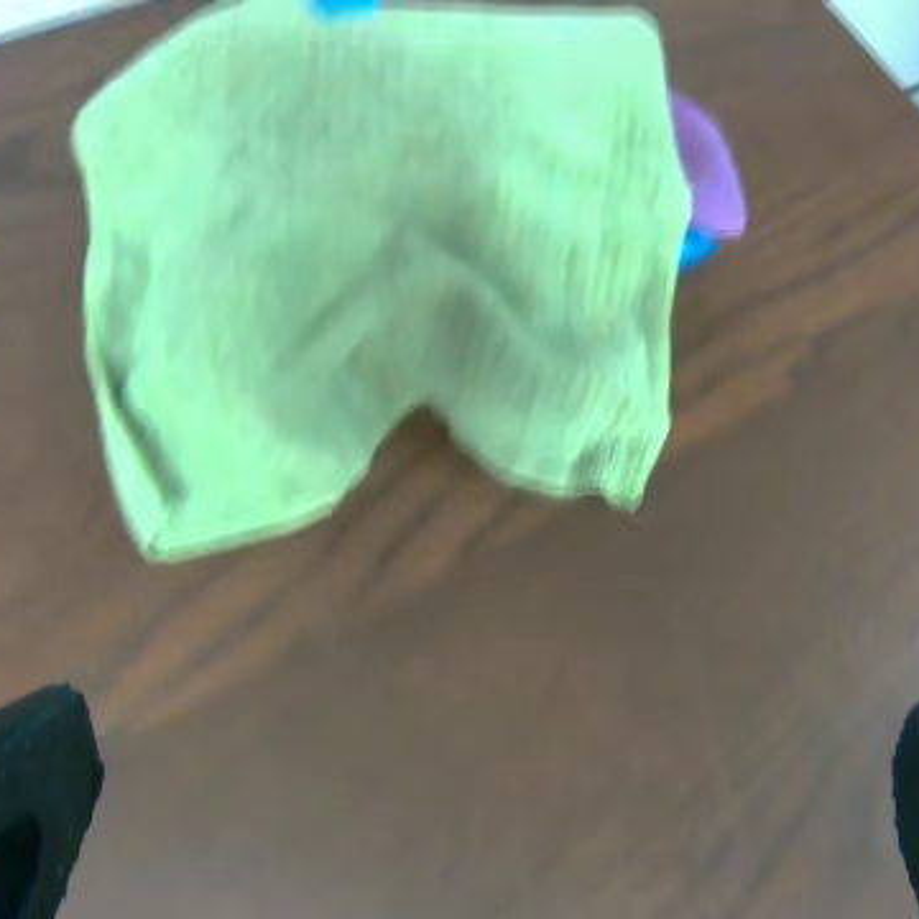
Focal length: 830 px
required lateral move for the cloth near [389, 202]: Left.
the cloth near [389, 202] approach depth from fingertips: 0.268 m.
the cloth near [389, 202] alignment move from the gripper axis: Left 0.041 m, up 0.026 m.
